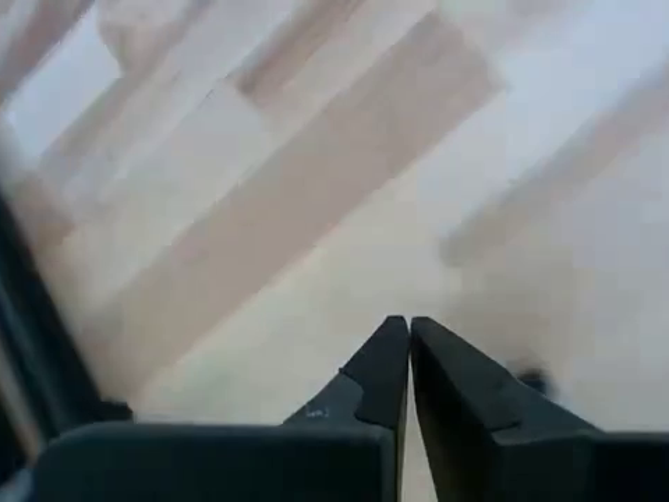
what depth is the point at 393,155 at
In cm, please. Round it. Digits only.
17

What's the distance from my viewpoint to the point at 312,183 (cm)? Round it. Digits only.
18

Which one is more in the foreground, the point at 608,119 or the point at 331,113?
point at 608,119

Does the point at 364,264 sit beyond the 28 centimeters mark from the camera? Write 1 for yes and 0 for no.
0

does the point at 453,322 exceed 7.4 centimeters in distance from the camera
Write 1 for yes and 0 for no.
1

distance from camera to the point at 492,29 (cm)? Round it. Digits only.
16

